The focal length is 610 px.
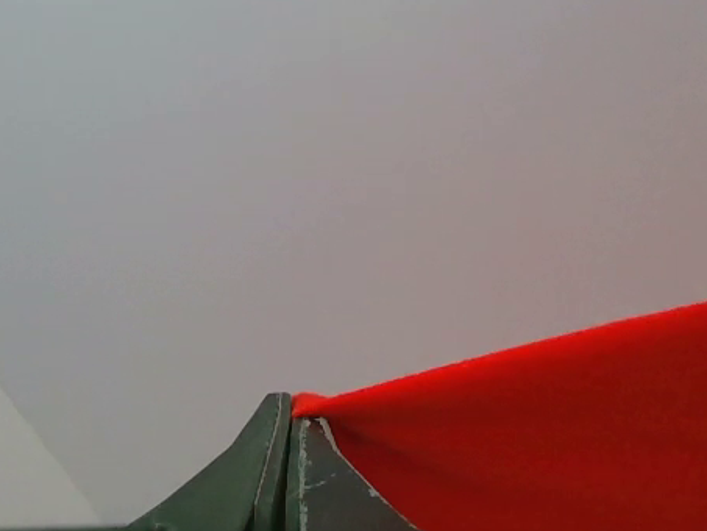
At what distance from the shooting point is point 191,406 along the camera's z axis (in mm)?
409

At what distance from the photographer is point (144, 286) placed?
14.81 inches

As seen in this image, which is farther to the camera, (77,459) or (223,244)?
(77,459)

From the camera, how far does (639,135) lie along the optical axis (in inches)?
14.11

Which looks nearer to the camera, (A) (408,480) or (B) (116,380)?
(A) (408,480)

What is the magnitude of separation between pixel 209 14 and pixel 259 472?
0.945 feet

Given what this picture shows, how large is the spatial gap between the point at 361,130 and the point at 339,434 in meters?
0.246

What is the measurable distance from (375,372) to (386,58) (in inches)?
7.70

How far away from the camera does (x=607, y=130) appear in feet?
1.169

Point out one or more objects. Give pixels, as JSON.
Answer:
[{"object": "red t-shirt", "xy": [598, 445]}]

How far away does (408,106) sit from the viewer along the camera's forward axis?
34.6 centimetres

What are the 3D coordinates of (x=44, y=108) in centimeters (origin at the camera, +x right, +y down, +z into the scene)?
(-17.1, -8.7, 33.4)

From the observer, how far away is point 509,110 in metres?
0.350

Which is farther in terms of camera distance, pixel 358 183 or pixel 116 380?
pixel 116 380

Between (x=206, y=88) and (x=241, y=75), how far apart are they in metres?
0.020

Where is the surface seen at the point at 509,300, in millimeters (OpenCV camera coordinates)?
(98, 23, 389)

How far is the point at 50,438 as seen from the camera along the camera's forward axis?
412 mm

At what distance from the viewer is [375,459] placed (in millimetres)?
133
